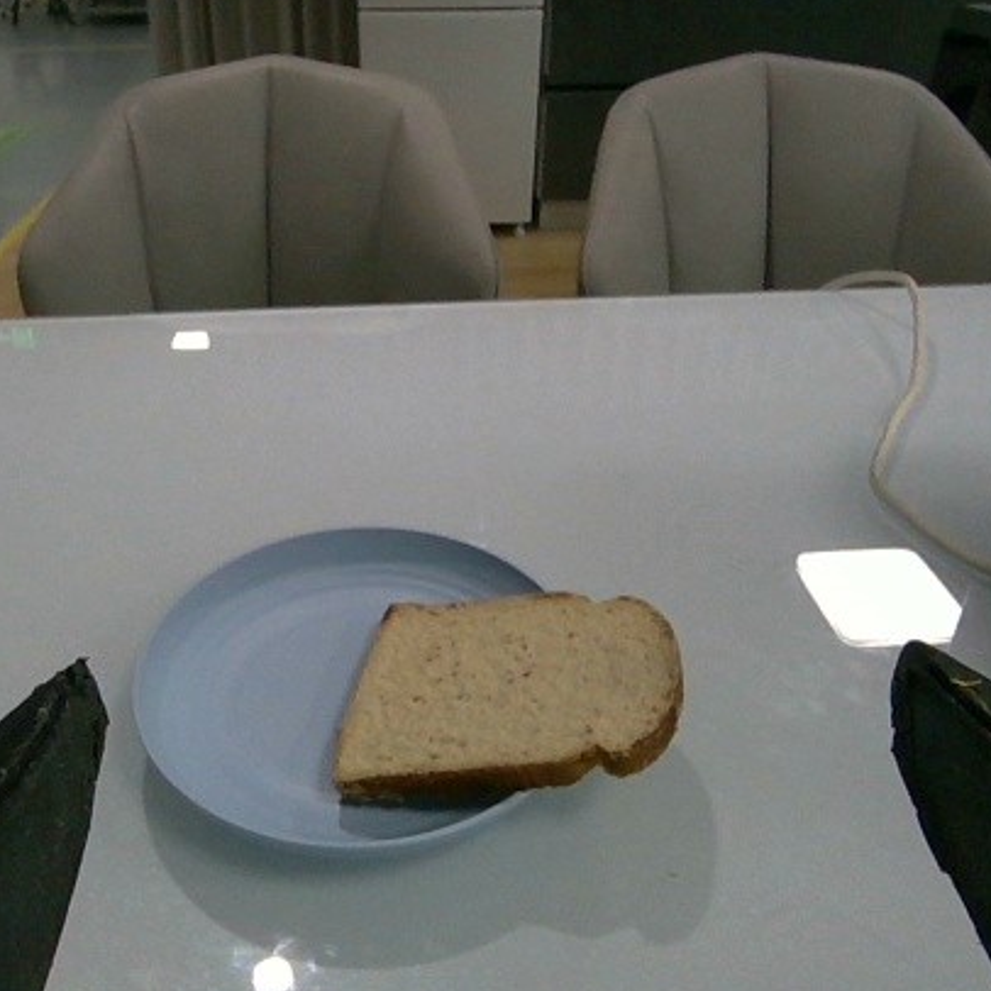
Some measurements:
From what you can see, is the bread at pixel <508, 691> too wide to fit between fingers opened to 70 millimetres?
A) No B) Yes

B

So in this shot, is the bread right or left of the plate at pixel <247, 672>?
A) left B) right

B

